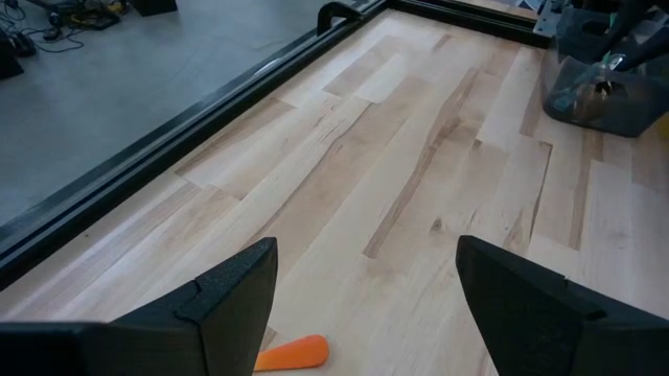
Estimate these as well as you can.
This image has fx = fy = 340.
Find the distance between the point at column 602, row 260 and the camera.
31.3 centimetres.

Which is the closer of the two, the point at column 174, row 284 or the point at column 58, row 80?
The point at column 174, row 284.

Work out how far the point at column 177, row 74 is from the camera's viewpoint.
223.4 centimetres.

